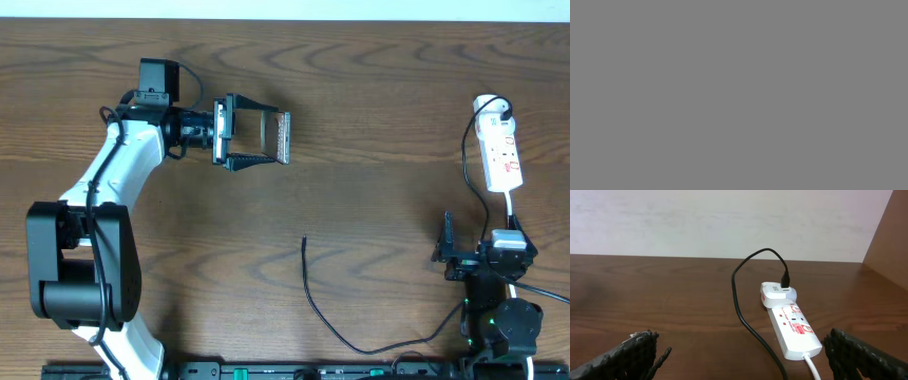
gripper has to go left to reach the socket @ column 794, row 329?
no
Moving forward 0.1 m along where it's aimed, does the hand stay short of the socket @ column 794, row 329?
yes
